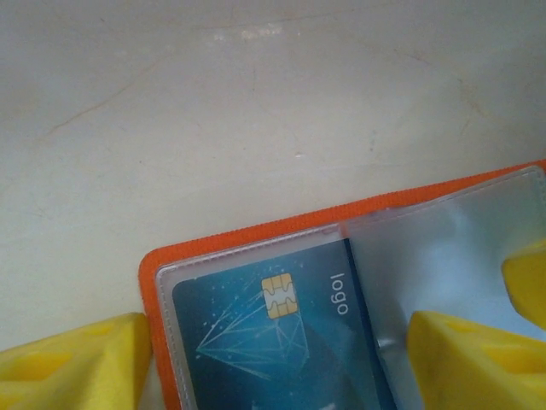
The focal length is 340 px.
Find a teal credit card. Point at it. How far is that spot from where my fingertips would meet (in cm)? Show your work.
Where the fingertips would meet: at (279, 329), depth ≈ 9.4 cm
Teal credit card: at (275, 329), depth ≈ 9.1 cm
Ahead = object depth - fingertip depth = 9.1 - 9.4 = -0.3 cm
Right of the fingertips ≈ -0.1 cm
Down from the fingertips ≈ -0.1 cm
Total distance = √(ahead² + right² + down²) = √((-0.3)² + (-0.1)² + (-0.1)²) = 0.3 cm
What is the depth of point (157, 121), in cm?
9.7
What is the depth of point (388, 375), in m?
0.095
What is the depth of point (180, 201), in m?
0.098
